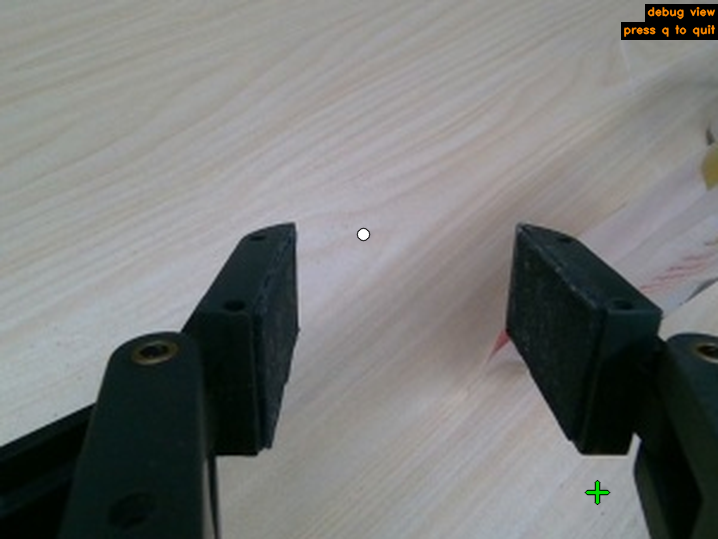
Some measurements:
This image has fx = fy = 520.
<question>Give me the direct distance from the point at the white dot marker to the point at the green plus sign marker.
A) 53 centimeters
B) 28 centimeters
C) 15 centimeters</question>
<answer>C</answer>
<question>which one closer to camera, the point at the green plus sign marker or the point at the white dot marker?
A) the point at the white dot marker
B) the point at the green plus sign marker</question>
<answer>B</answer>
